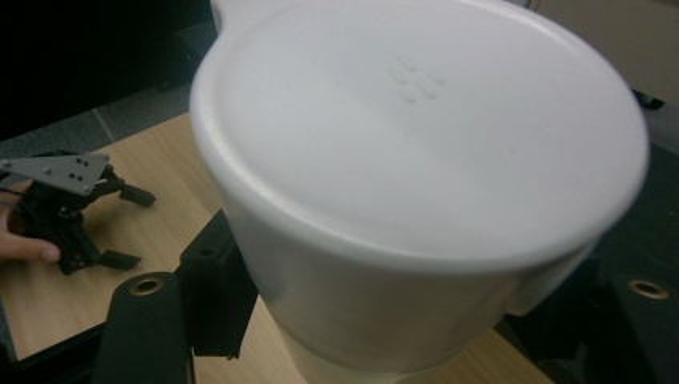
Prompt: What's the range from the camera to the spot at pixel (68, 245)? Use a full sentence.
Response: The spot at pixel (68, 245) lies at roughly 36.0 cm from the camera.

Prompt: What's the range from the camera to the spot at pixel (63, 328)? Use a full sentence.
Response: The spot at pixel (63, 328) lies at roughly 35.9 cm from the camera.

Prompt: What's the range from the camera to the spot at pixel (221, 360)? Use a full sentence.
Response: The spot at pixel (221, 360) lies at roughly 34.2 cm from the camera.

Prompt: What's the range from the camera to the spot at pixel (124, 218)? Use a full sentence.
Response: The spot at pixel (124, 218) lies at roughly 45.2 cm from the camera.

